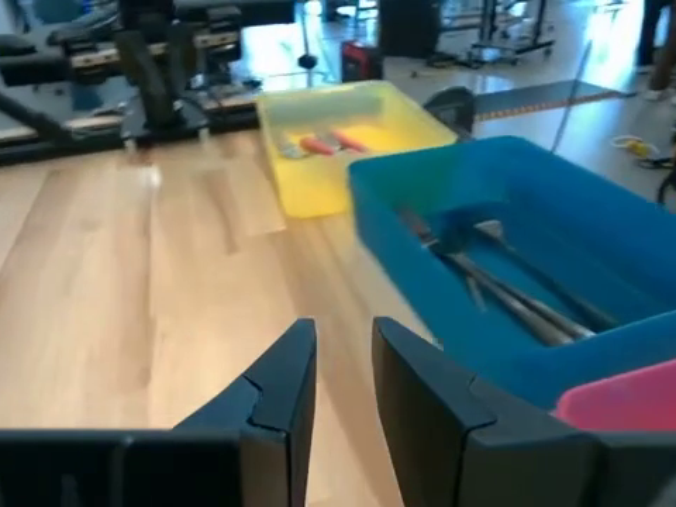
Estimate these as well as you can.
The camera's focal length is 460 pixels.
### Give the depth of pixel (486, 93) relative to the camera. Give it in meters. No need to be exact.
It's roughly 3.66 meters from the lens.

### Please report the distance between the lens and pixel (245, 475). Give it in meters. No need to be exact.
About 0.04 meters from the camera.

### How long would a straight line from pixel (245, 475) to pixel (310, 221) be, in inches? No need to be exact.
Around 17 inches.

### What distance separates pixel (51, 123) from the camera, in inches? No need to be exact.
It's roughly 24 inches from the lens.

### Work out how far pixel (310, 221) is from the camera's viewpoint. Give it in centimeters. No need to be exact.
Close to 47 centimeters.

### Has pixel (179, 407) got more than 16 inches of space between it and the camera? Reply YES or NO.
NO.

